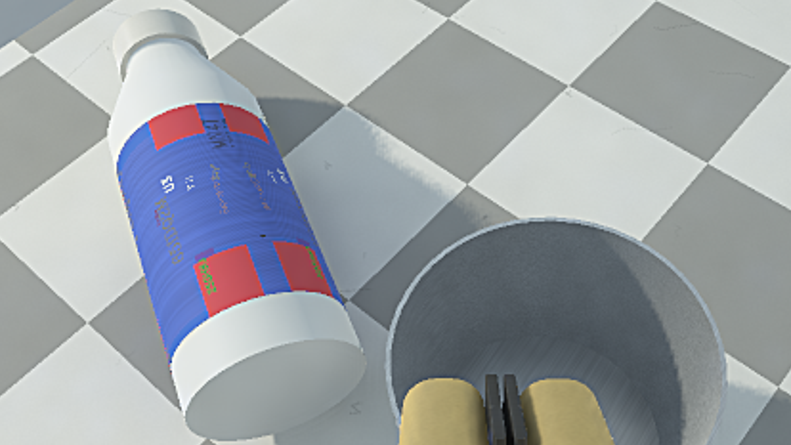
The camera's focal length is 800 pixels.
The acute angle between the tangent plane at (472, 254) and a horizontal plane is 89 deg.
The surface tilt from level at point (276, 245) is 33 deg.
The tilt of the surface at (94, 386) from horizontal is 0 deg.
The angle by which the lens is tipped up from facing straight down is 35 deg.
